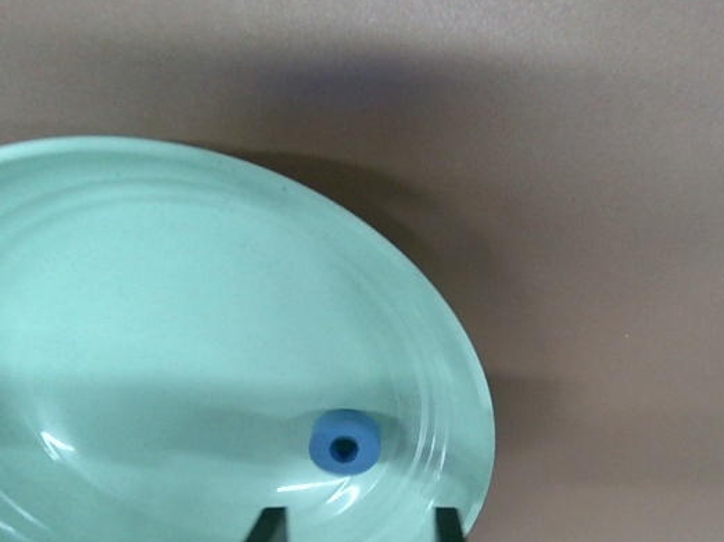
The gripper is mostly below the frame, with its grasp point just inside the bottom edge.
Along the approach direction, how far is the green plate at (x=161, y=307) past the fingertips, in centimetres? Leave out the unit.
0.5
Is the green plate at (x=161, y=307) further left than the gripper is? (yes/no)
Yes.
